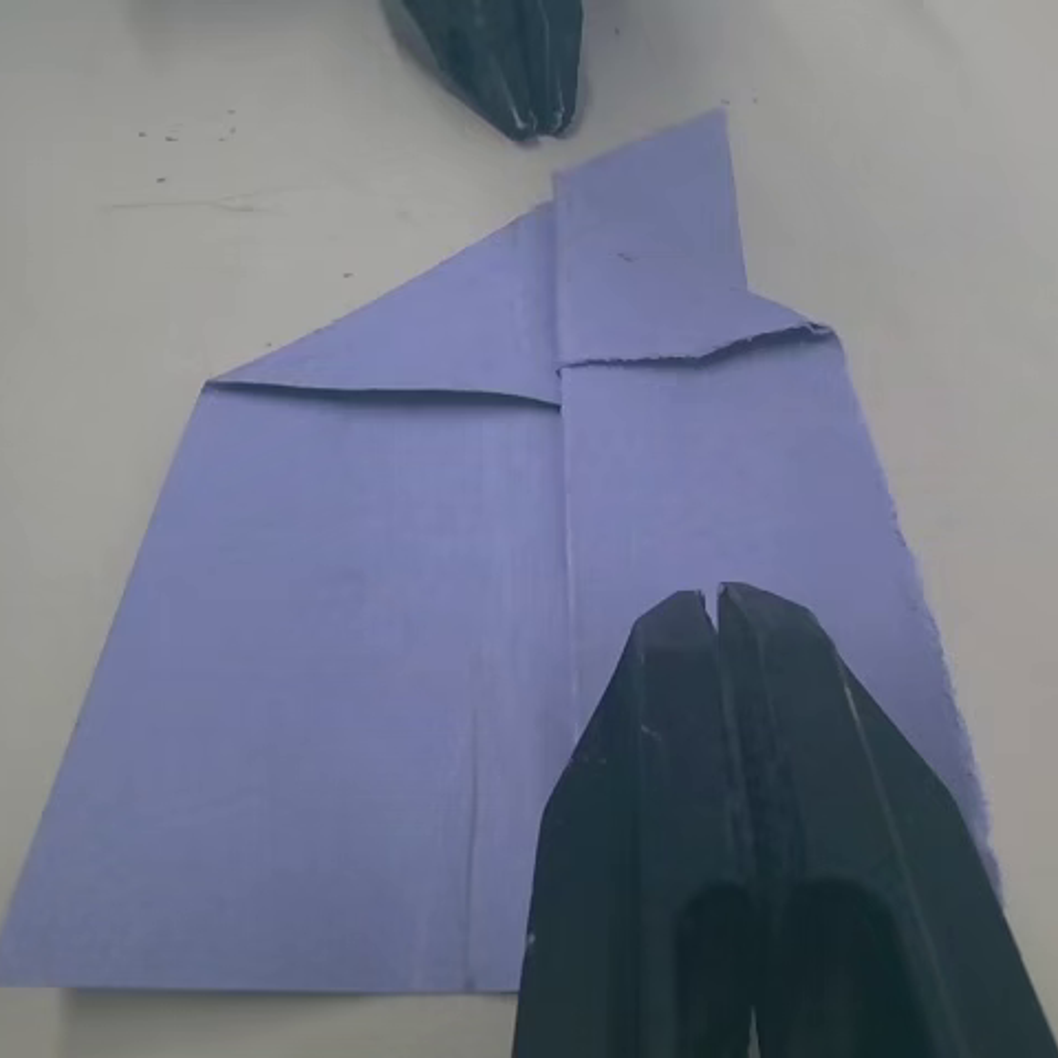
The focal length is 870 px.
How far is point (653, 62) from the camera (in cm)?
16.3
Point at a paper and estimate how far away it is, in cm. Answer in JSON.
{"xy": [424, 516], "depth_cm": 11.3}
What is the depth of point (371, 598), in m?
0.106
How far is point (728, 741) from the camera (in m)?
0.067
